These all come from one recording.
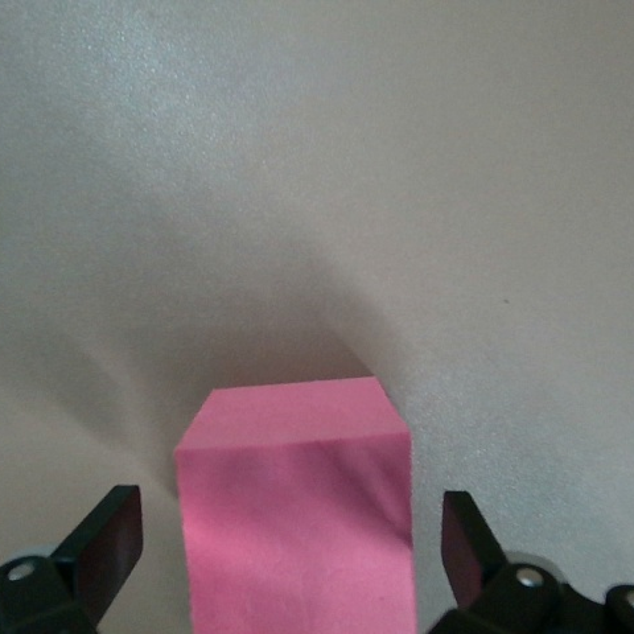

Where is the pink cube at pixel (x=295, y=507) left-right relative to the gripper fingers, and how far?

0.3 centimeters right

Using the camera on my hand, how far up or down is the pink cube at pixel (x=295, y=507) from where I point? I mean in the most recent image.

1.8 centimeters up

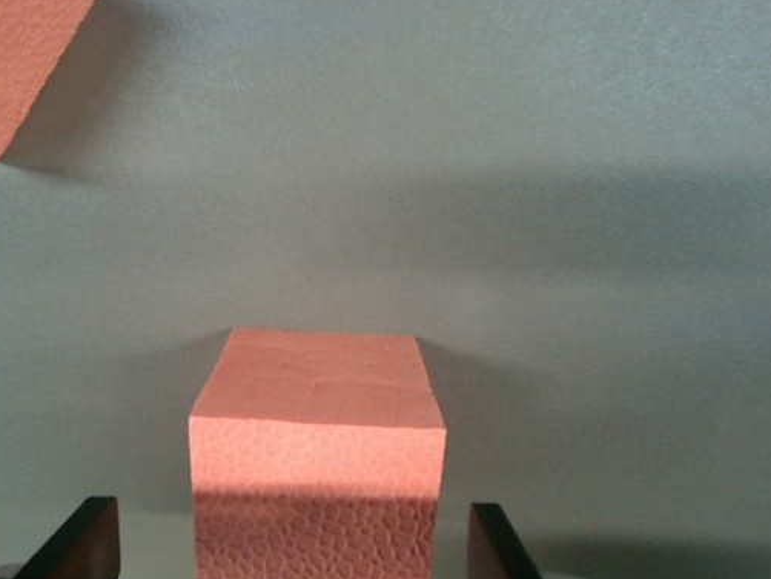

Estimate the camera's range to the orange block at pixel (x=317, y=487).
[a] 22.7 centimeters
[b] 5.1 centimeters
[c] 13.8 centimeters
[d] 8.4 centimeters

c

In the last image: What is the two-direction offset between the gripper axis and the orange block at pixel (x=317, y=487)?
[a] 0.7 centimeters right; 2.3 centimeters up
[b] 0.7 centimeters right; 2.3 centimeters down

a

